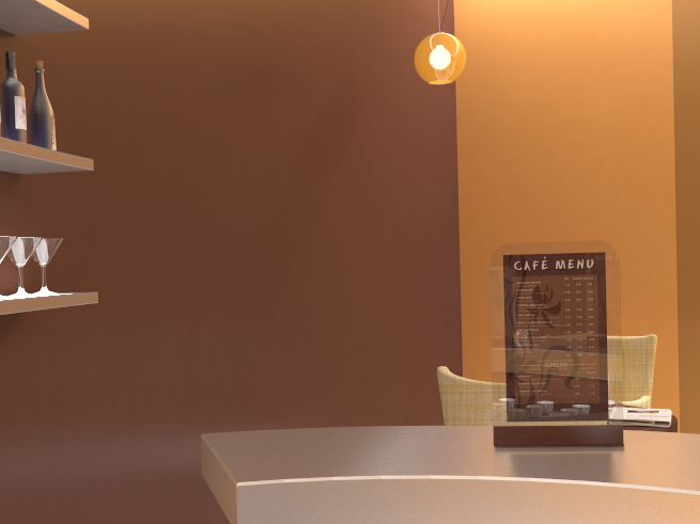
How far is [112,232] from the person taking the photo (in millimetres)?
3618

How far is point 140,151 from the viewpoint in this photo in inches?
151

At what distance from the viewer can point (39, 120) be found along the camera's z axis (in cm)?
287

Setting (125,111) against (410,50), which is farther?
(410,50)

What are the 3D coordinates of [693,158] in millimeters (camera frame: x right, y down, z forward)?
(2127, -642, 6038)

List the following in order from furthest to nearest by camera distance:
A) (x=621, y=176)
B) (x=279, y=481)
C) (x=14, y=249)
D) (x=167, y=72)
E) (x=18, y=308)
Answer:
1. (x=621, y=176)
2. (x=167, y=72)
3. (x=14, y=249)
4. (x=18, y=308)
5. (x=279, y=481)

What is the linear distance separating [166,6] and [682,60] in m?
3.48

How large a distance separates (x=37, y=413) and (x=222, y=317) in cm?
150

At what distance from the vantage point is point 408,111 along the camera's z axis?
6371 mm

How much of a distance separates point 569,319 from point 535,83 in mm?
4917

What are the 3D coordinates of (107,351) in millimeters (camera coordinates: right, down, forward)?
(-922, 341, 3550)

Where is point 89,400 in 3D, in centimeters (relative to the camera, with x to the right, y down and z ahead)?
(-95, 51, 341)

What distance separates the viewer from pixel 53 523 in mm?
3144

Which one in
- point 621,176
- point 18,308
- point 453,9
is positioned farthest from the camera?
point 453,9

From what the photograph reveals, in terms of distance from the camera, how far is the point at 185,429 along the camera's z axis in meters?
4.13

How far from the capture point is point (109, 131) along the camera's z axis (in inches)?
143

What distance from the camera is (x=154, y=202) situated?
3943 millimetres

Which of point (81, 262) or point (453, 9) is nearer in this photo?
point (81, 262)

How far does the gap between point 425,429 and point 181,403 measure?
7.13 ft

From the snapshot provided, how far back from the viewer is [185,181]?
4.20m

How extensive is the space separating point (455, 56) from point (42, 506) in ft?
11.4

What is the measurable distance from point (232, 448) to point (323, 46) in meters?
3.87

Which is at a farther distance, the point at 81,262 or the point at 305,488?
the point at 81,262
